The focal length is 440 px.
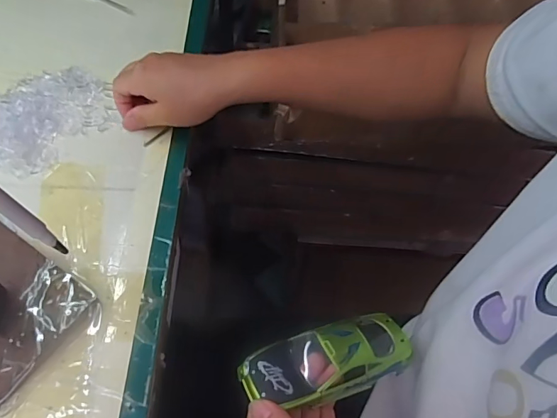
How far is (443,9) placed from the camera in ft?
2.449

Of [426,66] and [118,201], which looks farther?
[426,66]

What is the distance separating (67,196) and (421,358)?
1.072 feet

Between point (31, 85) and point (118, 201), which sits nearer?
point (118, 201)

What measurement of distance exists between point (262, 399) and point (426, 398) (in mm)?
141

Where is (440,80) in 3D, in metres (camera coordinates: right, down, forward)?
(0.131, -0.102, 0.409)

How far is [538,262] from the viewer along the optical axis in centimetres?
28.2

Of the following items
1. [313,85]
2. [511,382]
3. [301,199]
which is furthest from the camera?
[301,199]

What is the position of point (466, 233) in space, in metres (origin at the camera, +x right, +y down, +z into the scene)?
(0.279, 0.045, 0.715)

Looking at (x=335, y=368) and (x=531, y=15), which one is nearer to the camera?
(x=335, y=368)

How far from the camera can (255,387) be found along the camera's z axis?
0.994ft

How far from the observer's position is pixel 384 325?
1.149ft

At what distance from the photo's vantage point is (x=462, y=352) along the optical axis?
332 mm

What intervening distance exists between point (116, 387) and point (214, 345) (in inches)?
11.40

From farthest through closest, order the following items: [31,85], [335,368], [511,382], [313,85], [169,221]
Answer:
[31,85], [313,85], [169,221], [335,368], [511,382]

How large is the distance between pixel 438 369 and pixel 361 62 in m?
0.253

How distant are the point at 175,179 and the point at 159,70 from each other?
0.289 ft

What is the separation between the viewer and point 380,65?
0.398 m

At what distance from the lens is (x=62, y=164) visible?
1.250 ft

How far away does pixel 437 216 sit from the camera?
687 mm

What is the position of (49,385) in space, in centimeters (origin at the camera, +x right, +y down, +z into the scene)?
(-15.5, 11.9, 26.6)

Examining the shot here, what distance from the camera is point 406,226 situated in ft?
2.304

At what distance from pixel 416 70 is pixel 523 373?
0.251 m
